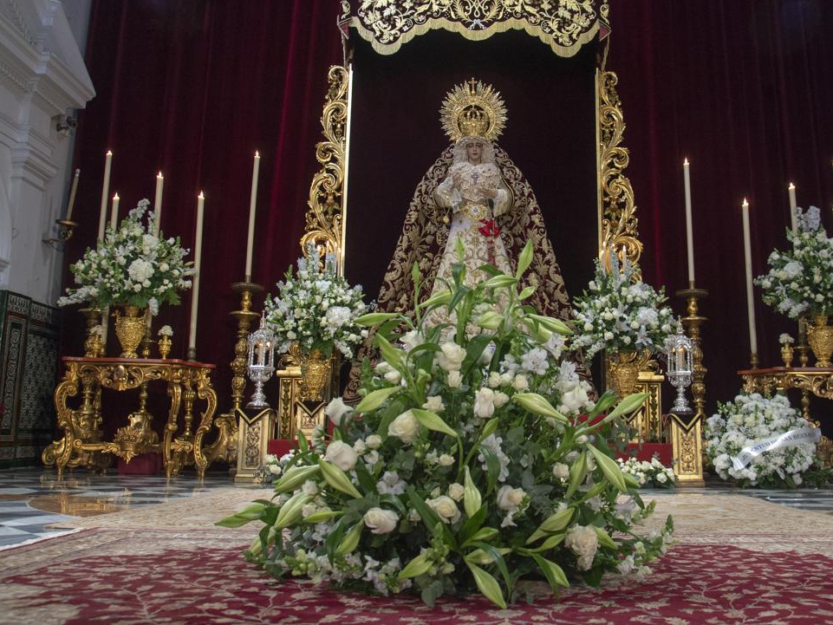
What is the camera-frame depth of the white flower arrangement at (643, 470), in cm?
582.0
